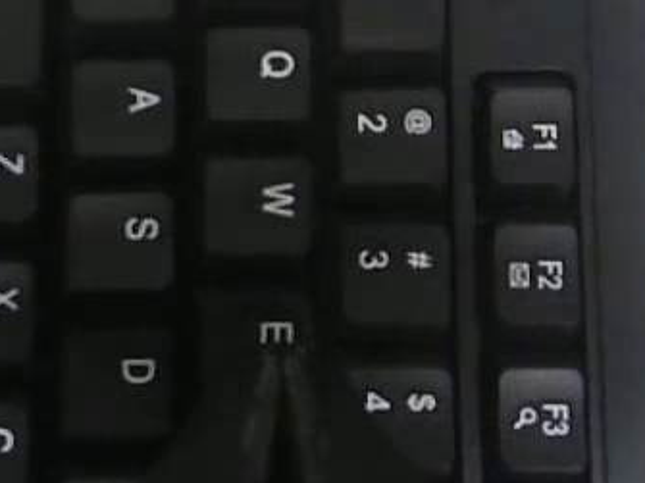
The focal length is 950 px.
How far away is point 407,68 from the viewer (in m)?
0.134

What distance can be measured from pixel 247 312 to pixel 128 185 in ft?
0.080

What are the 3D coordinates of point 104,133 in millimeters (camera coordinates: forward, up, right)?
(131, 15, -30)

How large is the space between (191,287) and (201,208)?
1.1 cm

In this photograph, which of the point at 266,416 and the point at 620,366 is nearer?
the point at 266,416

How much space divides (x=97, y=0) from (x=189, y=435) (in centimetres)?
6.9

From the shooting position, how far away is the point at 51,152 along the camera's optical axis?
131 millimetres

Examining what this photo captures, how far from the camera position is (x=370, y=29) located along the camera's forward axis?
133 millimetres

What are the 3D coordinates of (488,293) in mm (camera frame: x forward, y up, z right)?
(131, -7, 22)

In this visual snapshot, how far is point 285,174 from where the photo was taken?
0.430ft

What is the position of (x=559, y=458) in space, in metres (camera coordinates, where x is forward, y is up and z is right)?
(0.129, -0.029, 0.031)

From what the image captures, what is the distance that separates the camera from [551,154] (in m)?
0.132

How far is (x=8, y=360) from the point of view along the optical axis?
0.128m

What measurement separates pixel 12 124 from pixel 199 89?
0.027m

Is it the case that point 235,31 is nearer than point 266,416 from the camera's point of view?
No

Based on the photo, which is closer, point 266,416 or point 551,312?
point 266,416

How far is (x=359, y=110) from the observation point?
0.132 meters

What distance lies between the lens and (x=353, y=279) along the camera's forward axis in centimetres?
13.0

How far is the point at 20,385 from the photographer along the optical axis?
12.9 cm

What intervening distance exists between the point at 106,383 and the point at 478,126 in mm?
62
